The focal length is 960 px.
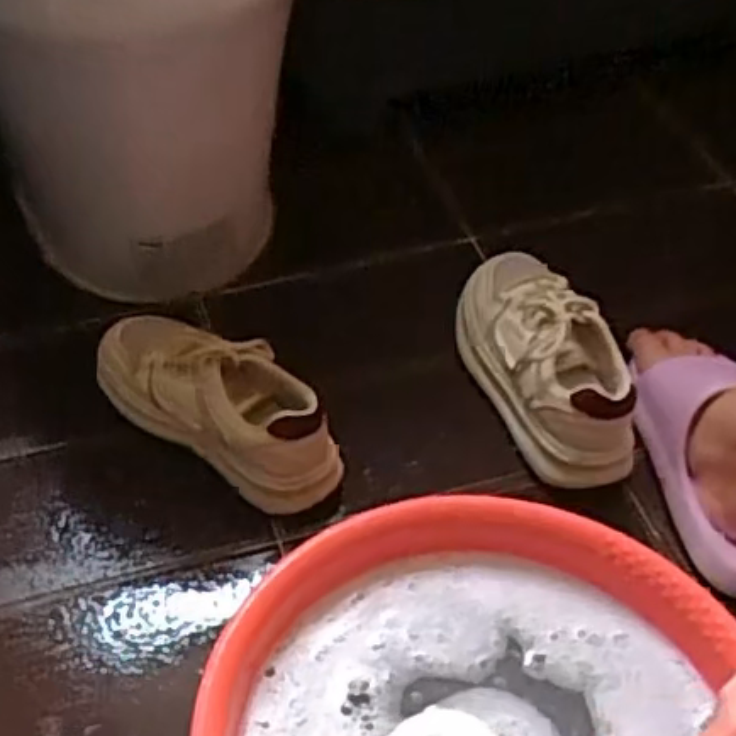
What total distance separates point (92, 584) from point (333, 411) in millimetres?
275

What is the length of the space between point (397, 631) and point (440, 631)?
0.095 ft

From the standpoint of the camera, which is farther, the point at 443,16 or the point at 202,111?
the point at 443,16

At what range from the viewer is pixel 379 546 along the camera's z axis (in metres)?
0.670

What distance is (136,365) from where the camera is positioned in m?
0.832

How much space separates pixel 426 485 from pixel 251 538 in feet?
0.549

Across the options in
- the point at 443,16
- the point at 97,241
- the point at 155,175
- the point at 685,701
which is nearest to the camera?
the point at 685,701

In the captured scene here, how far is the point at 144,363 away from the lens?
0.823m

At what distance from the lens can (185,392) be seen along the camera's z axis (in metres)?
0.793

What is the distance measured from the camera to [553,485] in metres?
0.850

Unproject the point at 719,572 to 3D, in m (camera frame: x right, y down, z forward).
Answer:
(0.278, 0.167, 0.795)

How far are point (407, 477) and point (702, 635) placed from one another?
0.303 meters

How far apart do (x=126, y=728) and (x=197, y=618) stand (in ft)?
0.331

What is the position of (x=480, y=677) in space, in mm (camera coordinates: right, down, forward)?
(74, 209, 640)

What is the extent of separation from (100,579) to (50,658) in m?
0.077

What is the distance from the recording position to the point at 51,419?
0.864 metres

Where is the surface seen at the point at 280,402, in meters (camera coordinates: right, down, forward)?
(-0.078, 0.032, 0.836)

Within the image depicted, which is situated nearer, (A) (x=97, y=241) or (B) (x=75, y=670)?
(B) (x=75, y=670)

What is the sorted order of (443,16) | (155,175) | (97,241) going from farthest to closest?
(443,16) > (97,241) > (155,175)

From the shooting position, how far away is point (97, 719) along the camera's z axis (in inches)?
26.55

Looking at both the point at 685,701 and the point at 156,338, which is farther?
the point at 156,338

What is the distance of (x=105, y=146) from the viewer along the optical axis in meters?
0.804

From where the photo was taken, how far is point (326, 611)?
0.660 m
